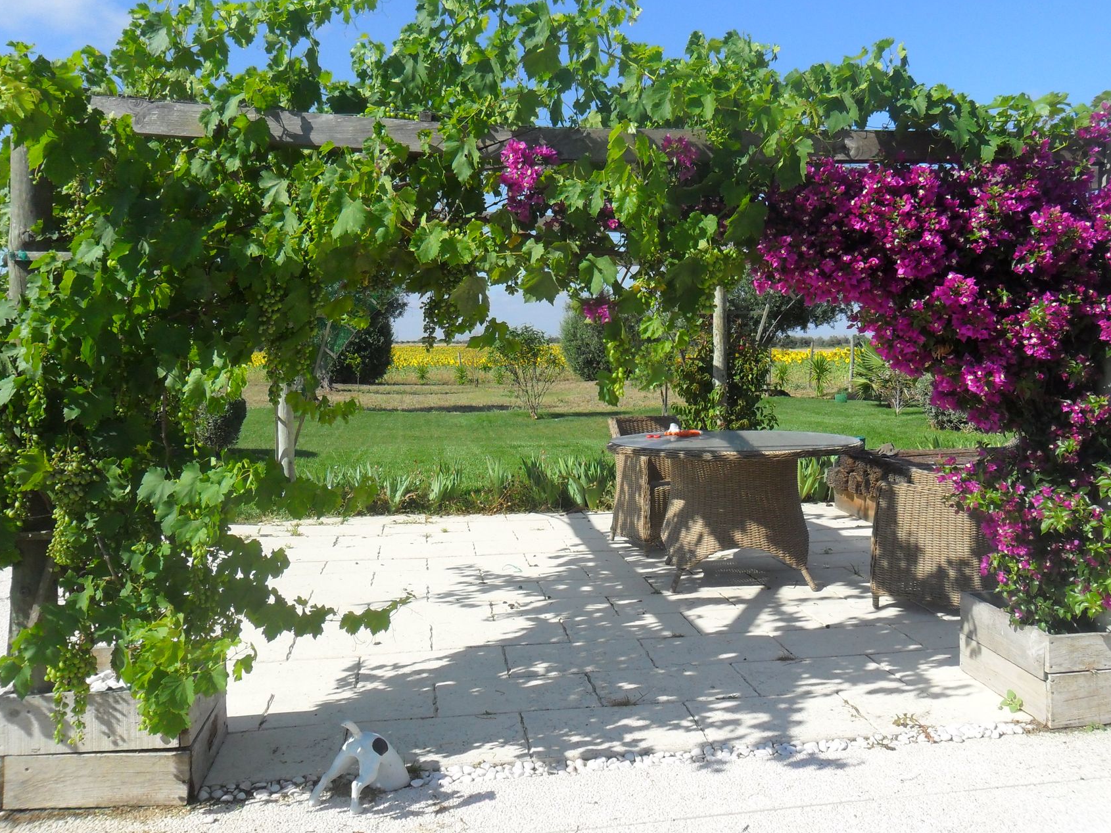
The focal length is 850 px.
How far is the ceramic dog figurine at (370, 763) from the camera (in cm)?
254.7
